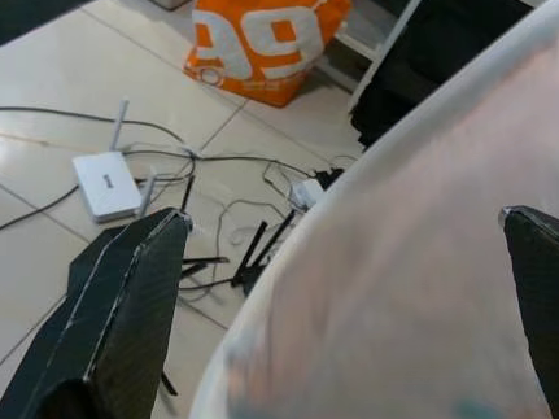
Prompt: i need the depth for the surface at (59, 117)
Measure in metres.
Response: Its depth is about 1.156 metres.

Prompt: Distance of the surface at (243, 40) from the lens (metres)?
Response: About 1.271 metres.

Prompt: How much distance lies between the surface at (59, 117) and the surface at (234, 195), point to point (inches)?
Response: Roughly 16.2 inches in a straight line.

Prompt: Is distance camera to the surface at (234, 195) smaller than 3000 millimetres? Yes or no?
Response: Yes

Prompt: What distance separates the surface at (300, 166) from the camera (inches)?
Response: Estimated at 52.4 inches.

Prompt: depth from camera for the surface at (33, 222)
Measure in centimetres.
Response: I'd estimate 100.5 centimetres.

